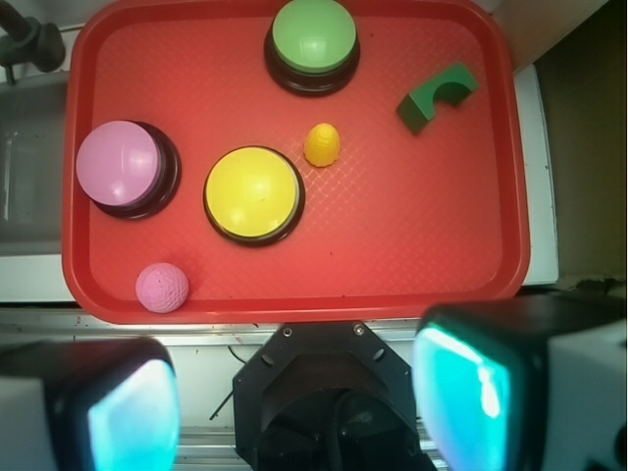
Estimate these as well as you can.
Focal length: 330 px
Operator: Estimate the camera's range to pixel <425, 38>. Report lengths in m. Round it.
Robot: 0.30 meters
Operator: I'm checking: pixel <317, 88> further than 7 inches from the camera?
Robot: Yep
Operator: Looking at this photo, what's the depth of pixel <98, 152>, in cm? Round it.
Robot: 26 centimeters
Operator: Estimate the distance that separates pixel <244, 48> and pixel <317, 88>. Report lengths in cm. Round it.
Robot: 8 centimeters
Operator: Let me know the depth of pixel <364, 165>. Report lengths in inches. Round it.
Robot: 12 inches
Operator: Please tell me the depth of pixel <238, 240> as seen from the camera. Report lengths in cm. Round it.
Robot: 27 centimeters
